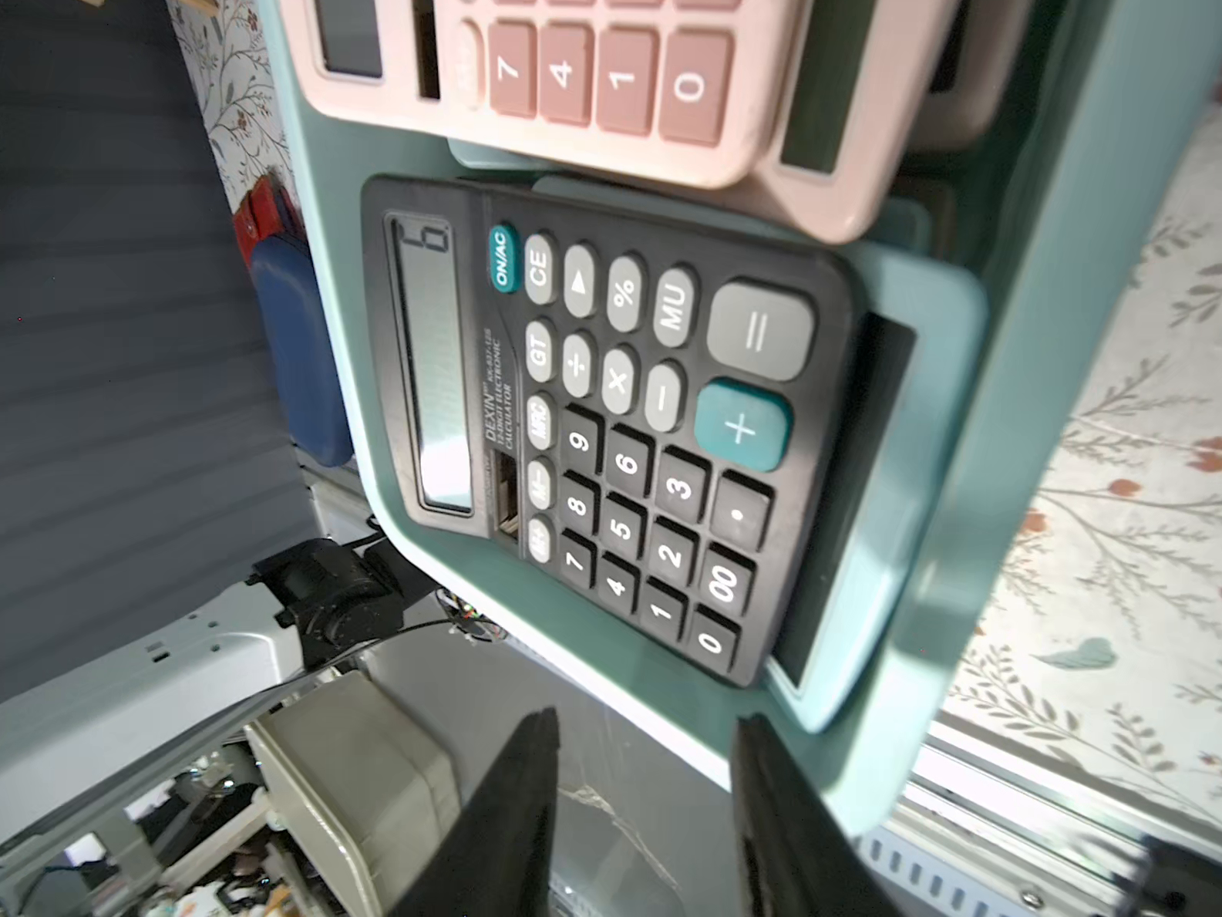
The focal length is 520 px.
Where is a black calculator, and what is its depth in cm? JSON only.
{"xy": [612, 359], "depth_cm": 14.0}
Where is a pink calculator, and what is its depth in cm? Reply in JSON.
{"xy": [741, 96], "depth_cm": 10.0}
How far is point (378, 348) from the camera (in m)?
0.190
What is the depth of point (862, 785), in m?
0.121
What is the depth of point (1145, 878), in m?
0.226
